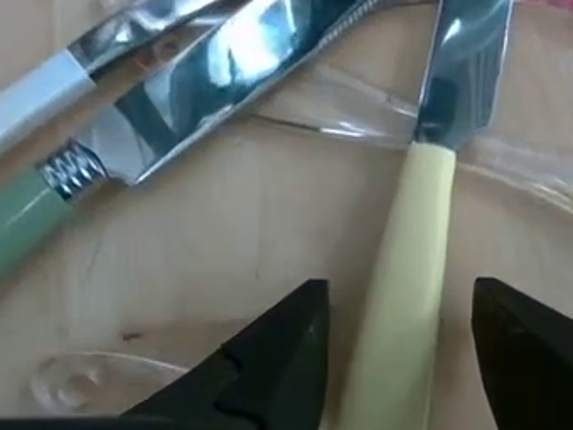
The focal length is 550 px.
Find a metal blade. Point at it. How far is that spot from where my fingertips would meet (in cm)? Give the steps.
Where the fingertips would meet: pixel (416, 310), depth ≈ 10.9 cm
Metal blade: pixel (459, 93), depth ≈ 11.9 cm
Forward = object depth - fingertip depth = 11.9 - 10.9 = 1.0 cm
Right of the fingertips ≈ 1.0 cm
Down from the fingertips ≈ -4.5 cm
Total distance = sqrt(forward^2 + right^2 + down^2) = sqrt(1.0^2 + 1.0^2 + (-4.5)^2) = 4.7 cm
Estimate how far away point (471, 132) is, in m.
0.119
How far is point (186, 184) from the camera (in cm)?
11.7
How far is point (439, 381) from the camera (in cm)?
11.0
